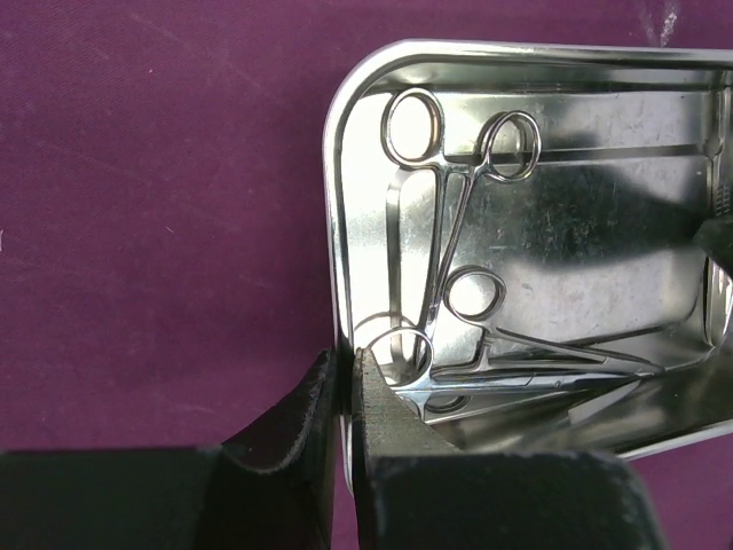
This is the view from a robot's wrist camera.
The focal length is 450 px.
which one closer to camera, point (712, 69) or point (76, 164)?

point (76, 164)

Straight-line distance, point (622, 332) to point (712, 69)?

125 mm

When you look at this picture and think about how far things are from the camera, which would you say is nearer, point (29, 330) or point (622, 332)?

point (29, 330)

